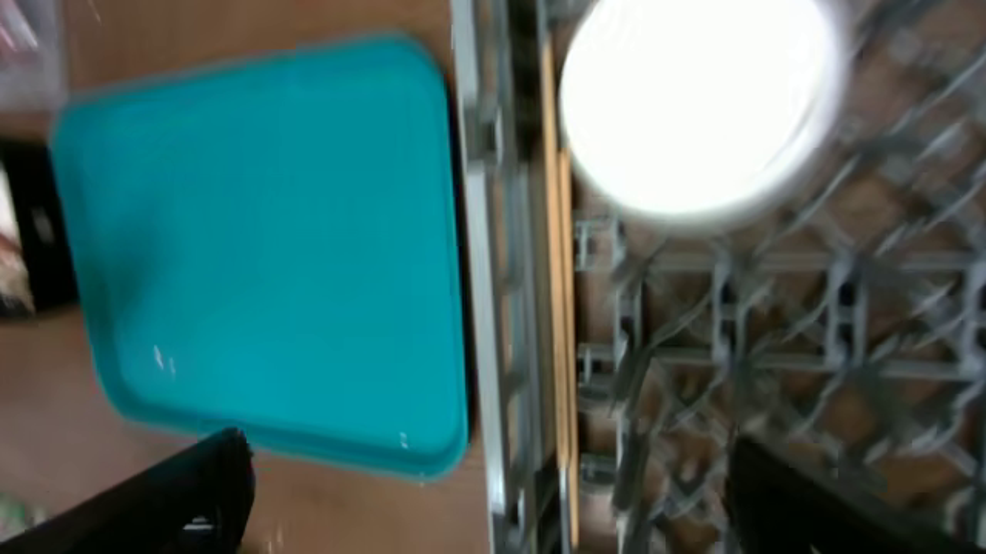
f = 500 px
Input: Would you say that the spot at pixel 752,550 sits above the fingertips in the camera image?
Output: no
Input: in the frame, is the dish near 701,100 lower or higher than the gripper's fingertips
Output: higher
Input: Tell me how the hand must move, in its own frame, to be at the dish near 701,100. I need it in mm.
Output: right 77, up 54, forward 119
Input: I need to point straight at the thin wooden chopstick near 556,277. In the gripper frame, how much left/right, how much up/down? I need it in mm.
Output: right 37, down 47
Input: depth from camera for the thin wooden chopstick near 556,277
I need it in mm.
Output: 280
